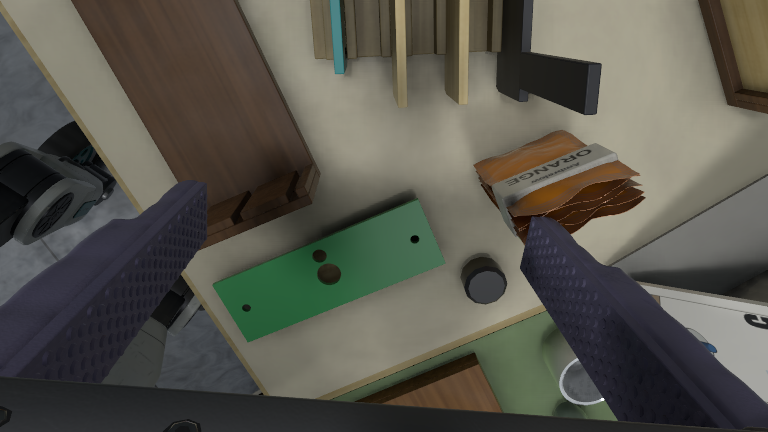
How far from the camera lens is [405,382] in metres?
0.473

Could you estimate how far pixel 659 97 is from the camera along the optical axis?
1.292ft

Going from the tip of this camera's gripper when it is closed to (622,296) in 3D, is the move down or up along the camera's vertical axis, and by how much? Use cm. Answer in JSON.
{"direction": "down", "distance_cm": 1.8}

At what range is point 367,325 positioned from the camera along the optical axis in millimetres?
454

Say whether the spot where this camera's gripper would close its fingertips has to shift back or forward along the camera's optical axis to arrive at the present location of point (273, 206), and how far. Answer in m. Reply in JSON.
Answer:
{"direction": "forward", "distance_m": 0.127}

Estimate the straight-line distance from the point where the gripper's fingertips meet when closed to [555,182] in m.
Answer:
0.153

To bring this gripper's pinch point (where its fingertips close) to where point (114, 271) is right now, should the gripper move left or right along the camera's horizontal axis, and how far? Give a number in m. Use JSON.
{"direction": "left", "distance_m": 0.061}

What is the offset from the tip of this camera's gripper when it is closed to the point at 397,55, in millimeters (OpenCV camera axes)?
(14, -102, 103)

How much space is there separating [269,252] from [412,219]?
0.403ft

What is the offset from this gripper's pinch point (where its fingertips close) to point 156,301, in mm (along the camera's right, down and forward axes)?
(-63, 21, -54)

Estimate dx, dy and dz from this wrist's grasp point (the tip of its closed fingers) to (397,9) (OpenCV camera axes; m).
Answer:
(0.014, -0.126, 0.094)

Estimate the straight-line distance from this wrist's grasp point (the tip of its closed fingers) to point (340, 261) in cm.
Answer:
20.8

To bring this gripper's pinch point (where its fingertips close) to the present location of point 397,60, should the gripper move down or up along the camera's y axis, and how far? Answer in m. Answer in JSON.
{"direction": "up", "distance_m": 0.099}

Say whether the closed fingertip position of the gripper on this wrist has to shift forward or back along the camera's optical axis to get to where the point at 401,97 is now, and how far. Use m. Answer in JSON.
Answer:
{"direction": "forward", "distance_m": 0.111}

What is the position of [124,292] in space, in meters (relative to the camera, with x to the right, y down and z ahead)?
(-0.066, 0.019, 0.130)

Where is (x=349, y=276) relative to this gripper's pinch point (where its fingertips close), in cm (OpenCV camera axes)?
(-2.2, 4.5, 20.9)

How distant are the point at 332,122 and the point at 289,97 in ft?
0.120

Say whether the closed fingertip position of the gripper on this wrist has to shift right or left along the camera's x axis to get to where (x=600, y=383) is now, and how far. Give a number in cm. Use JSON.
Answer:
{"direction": "right", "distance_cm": 6.6}

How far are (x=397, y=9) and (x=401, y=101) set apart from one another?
2.10 inches

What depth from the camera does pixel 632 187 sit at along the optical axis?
0.304 meters
